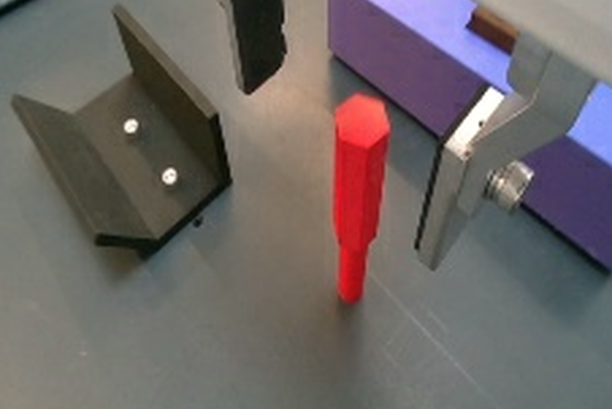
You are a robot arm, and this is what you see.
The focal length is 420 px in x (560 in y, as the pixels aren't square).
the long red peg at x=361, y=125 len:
9 cm
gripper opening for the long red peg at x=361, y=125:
2 cm
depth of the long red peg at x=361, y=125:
16 cm
